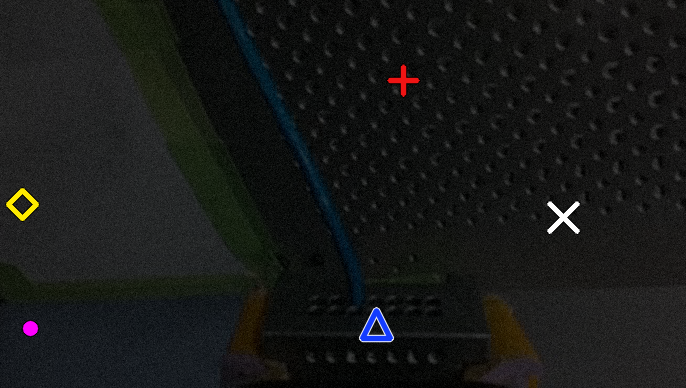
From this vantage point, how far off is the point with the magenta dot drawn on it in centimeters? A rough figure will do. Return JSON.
{"result_cm": 69}

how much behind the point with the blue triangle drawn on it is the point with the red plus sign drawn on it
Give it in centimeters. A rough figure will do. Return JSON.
{"result_cm": 24}

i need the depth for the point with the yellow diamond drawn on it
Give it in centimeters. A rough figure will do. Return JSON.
{"result_cm": 54}

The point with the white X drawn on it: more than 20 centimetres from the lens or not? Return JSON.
{"result": true}

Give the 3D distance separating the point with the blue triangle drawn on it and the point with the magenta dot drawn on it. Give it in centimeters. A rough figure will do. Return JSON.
{"result_cm": 69}

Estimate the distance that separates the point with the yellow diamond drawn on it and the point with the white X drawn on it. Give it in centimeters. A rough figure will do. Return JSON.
{"result_cm": 43}

